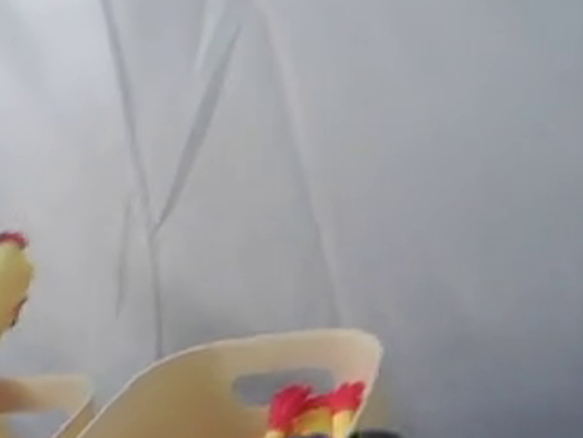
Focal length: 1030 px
**Question:** Give me the range from the camera to the spot at (76, 133).
**Answer:** 83.5 cm

**Question:** Which sits further from the lens, the spot at (464, 11) or the spot at (57, 243)?
**Answer:** the spot at (57, 243)

**Question:** How far is the spot at (89, 83) from where the picture was taken?
**Answer:** 81.5 cm

**Question:** I need to know which is nearer the camera, the spot at (91, 312) or the spot at (320, 81).
**Answer:** the spot at (320, 81)

**Question:** Check whether the distance from the camera to the spot at (142, 241) is below 35 cm.
**Answer:** no

**Question:** Give an estimate of the distance between the spot at (76, 133) and the spot at (464, 11).
**Answer:** 32.2 cm

